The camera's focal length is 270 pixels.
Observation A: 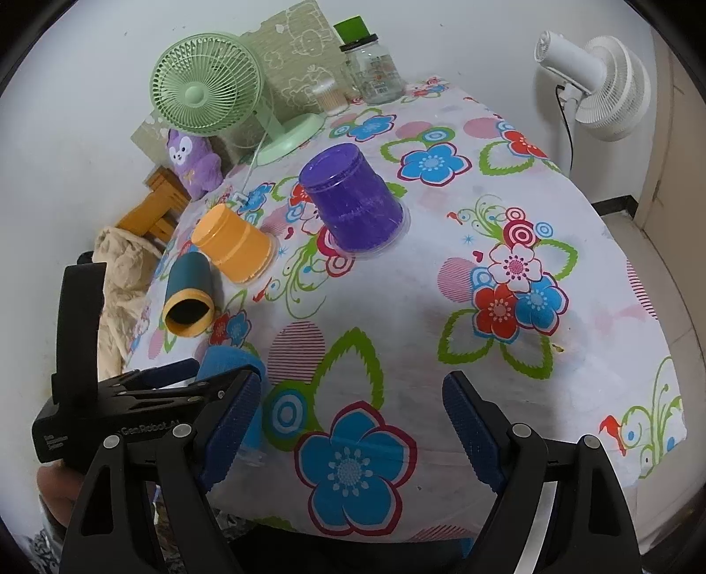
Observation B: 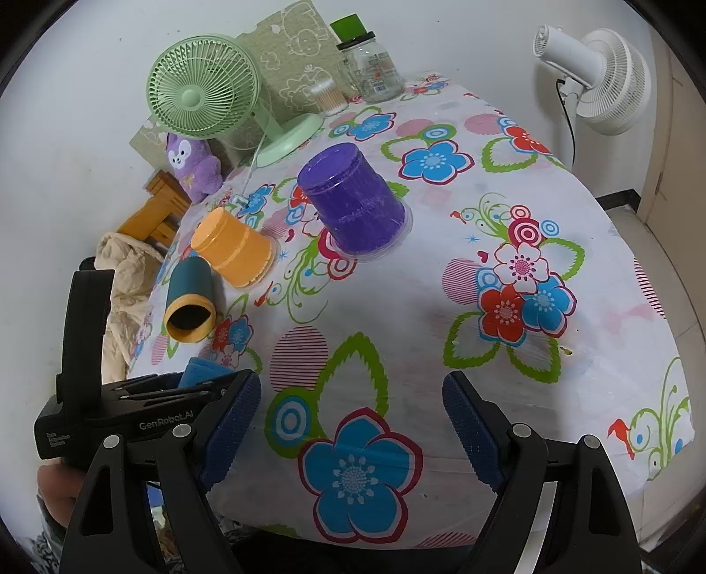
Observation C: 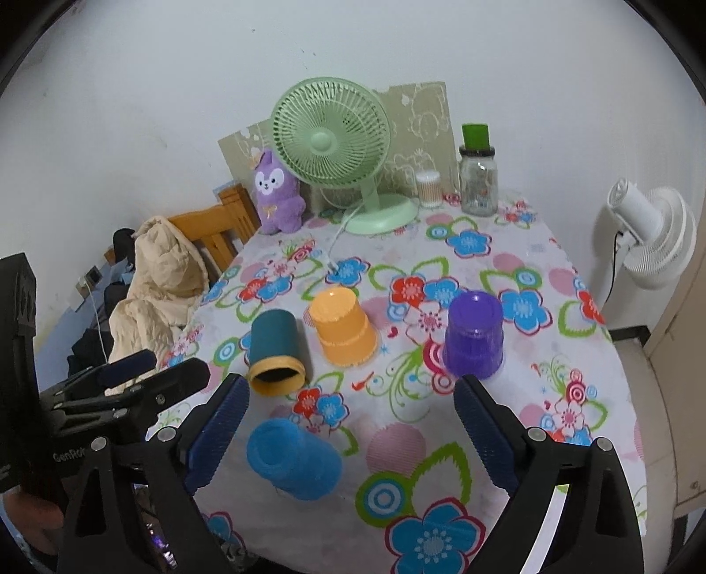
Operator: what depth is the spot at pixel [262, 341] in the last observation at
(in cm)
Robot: 31.2
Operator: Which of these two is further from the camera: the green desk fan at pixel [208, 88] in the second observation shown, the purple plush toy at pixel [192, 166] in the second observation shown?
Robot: purple plush toy
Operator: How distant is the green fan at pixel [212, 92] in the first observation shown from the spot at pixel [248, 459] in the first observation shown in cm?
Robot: 50.0
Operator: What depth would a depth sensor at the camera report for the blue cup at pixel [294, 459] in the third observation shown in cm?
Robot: 17.3
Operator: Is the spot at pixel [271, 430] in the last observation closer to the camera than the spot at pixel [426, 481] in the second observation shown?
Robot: Nope
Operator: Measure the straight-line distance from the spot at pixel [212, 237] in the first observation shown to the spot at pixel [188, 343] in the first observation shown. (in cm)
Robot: 14.8
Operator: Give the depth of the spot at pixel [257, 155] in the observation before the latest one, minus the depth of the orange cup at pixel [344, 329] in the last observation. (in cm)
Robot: 20.3
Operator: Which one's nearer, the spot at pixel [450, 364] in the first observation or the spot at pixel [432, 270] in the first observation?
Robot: spot at pixel [450, 364] in the first observation
